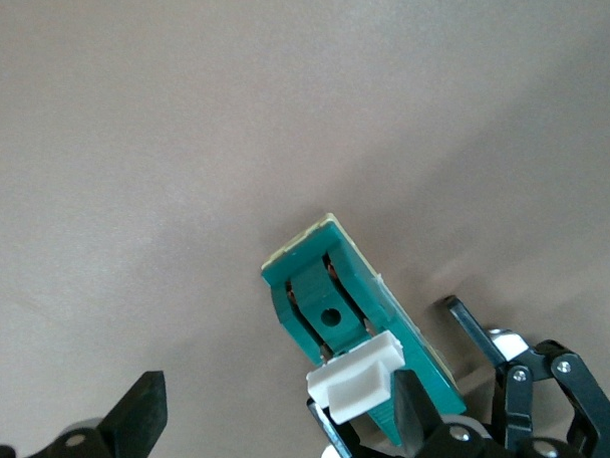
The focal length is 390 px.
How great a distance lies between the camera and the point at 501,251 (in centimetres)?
20.2

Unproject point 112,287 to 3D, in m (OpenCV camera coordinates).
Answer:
(-0.109, 0.033, 0.218)

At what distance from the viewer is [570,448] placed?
9.4 centimetres

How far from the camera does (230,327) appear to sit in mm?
220

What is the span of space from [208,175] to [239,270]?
5.3cm

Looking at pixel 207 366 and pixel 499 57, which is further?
pixel 207 366

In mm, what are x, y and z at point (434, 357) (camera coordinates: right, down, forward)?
(69, 68, 205)

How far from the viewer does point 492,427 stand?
7.50 inches

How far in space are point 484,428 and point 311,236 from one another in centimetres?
12.9

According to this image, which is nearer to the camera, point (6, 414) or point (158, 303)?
point (158, 303)

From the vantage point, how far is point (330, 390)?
0.535 ft

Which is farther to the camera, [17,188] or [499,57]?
[17,188]

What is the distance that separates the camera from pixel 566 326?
21.0 cm

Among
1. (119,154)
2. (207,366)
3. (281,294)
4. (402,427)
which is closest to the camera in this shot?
(402,427)

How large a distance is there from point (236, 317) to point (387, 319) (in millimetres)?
92

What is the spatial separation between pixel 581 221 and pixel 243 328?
0.187 m

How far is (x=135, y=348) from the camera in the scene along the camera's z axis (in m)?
0.227

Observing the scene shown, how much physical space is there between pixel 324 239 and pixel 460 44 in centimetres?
11.0

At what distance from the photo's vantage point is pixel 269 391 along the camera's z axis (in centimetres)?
22.9

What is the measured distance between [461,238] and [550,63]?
0.091 metres

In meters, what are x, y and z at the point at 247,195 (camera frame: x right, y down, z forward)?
(-0.030, -0.017, 0.202)

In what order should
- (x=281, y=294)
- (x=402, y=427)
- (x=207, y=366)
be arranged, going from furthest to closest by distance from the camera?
(x=207, y=366)
(x=281, y=294)
(x=402, y=427)

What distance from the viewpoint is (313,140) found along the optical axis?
193 millimetres
